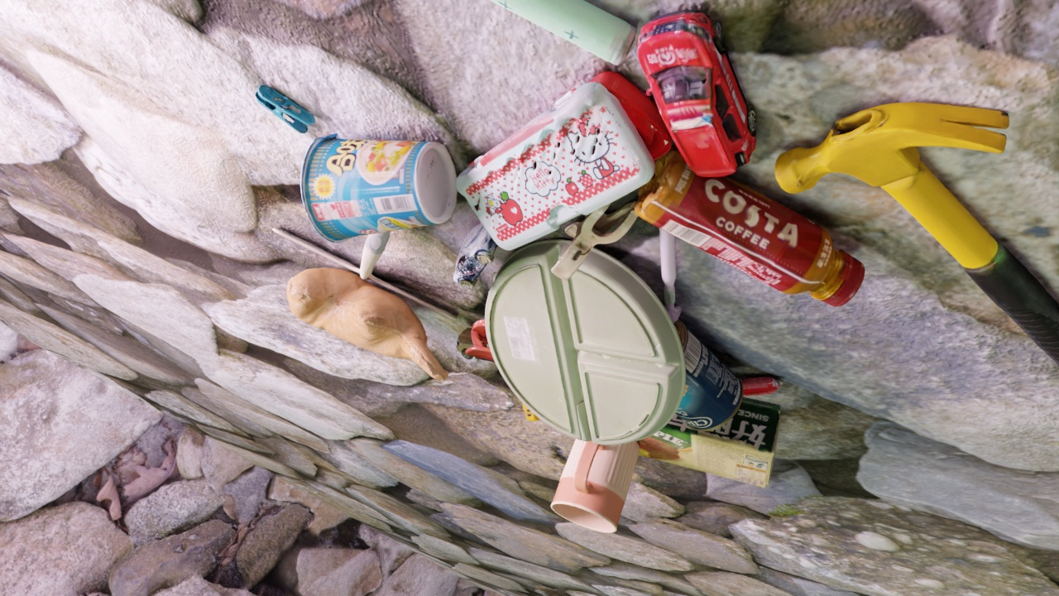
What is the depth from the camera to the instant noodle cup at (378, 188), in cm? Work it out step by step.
Opposite edges: (301, 188), (456, 188)
Real span across the line of sight ≈ 13.7 cm
Span in pixels = 456 - 301 = 155 px
Focal length ≈ 760 px
Distance = focal length * real span / span in pixels = 760 * 13.7 / 155 = 67.2 cm
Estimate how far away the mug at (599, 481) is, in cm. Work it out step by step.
Opposite edges: (632, 442), (604, 533)
Real span across the line of sight ≈ 11.4 cm
Span in pixels = sqrt((632 - 604)^2 + (533 - 442)^2) = 95 px
Distance = focal length * real span / span in pixels = 760 * 11.4 / 95 = 91.2 cm
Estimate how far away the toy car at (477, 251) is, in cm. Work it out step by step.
Opposite edges: (484, 228), (457, 283)
Real span across the line of sight ≈ 6.1 cm
Span in pixels = sqrt((484 - 457)^2 + (283 - 228)^2) = 61 px
Distance = focal length * real span / span in pixels = 760 * 6.1 / 61 = 76.0 cm
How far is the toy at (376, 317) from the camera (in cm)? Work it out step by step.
Opposite edges: (286, 294), (447, 371)
Real span across the line of sight ≈ 21.3 cm
Span in pixels = sqrt((447 - 286)^2 + (371 - 294)^2) = 178 px
Distance = focal length * real span / span in pixels = 760 * 21.3 / 178 = 90.9 cm
